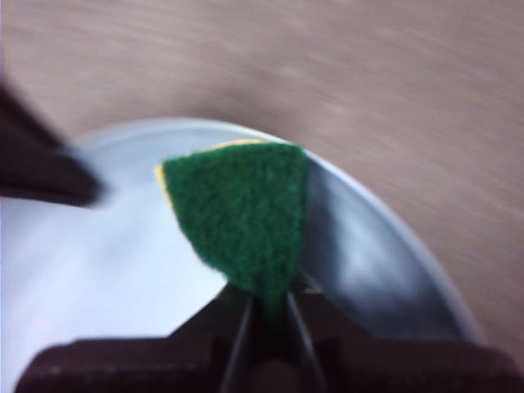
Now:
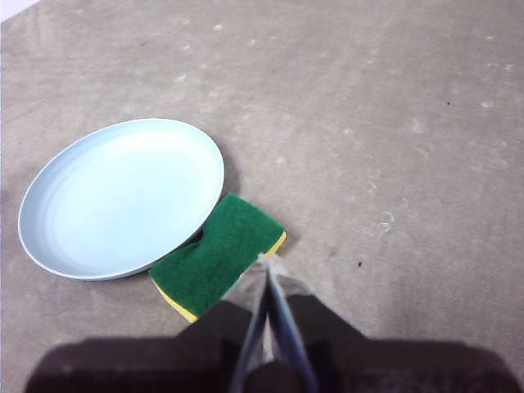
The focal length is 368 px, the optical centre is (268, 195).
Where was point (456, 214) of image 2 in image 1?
out of view
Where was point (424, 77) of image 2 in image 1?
out of view
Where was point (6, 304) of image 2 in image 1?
hidden
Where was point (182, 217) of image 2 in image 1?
hidden
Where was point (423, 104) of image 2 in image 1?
out of view
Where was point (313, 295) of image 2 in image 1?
on the gripper
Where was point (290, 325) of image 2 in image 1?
on the gripper
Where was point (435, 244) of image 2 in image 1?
out of view
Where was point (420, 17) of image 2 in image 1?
out of view
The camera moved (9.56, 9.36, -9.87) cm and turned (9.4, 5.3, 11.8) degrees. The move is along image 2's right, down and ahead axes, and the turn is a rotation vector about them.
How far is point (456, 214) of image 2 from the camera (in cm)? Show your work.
In image 1: out of view, so can't triangulate
Estimated depth ≈ 33.1 cm
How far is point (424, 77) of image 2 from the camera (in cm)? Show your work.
In image 1: out of view, so can't triangulate
Estimated depth ≈ 46.0 cm
